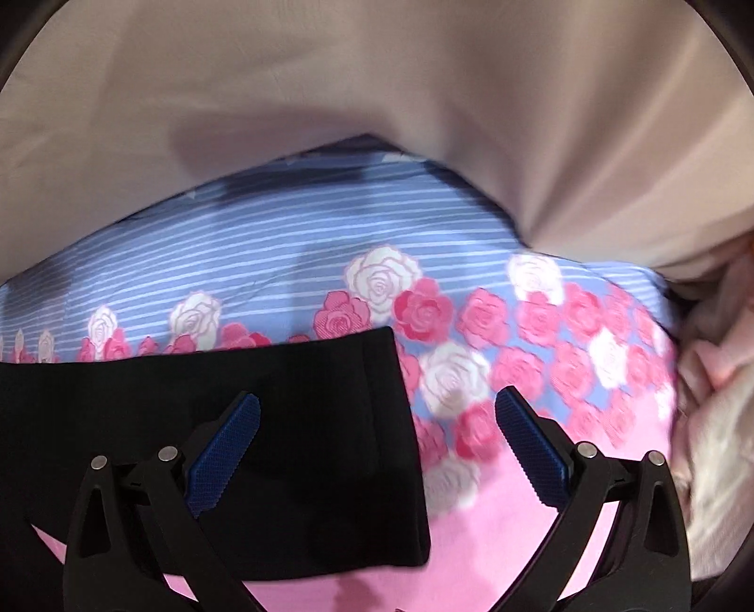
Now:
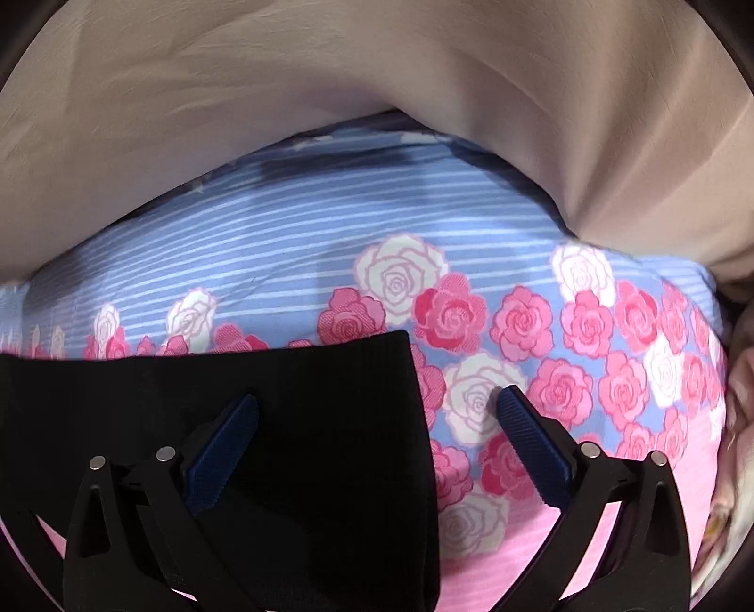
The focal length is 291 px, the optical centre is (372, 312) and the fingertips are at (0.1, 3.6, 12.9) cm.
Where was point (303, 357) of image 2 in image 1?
[304, 350]
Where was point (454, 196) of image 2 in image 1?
[426, 211]
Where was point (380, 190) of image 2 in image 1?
[363, 205]
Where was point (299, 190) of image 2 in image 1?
[291, 202]
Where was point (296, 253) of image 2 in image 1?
[293, 260]
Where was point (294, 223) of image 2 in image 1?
[289, 232]
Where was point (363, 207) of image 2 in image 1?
[349, 220]
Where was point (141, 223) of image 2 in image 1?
[133, 227]
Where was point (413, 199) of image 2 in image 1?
[392, 214]
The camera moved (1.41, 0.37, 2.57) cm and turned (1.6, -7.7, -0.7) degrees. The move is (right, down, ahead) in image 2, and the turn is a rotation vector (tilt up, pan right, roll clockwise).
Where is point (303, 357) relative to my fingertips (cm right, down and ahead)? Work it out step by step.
In image 1: (304, 350)
Lens distortion: small
With the camera's turn undone = (304, 350) rotated by (-1.6, 7.7, 0.7) degrees = (344, 357)
Parallax in x = 344 − 303 = 41 px
Pixels from centre = 344 − 372 = -28 px
Depth = (focal length × move right − pixels from centre × move ahead) ÷ parallax = (291 × 1.41 − (-28) × 2.57) ÷ 41 = (410.31 − (-71.96)) ÷ 41 = 482.27 ÷ 41 = 11.8 cm
Right of the camera = (x − centre x) × depth ÷ focal length = (303 − 372) × 11.8 ÷ 291 = -2.8 cm
Down from the camera = (y − centre y) × depth ÷ focal length = (357 − 312) × 11.8 ÷ 291 = 1.8 cm
From the fingertips = (right, down, depth) − fingertips = (-2.8, 1.8, 11.8) − (0.1, 3.6, 12.9) = (-2.9, -1.8, -1.1) cm
Between the fingers? no
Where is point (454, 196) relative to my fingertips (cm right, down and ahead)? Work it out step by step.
In image 1: (426, 211)
Lens distortion: too large to triangulate
Estimated depth ≈ 13.5 cm
Right of the camera ≈ 4.1 cm
Down from the camera ≈ -5.9 cm
From the fingertips = (right, down, depth) − fingertips = (4.1, -5.9, 13.5) − (0.1, 3.6, 12.9) = (4.0, -9.5, 0.6) cm
Between the fingers? no
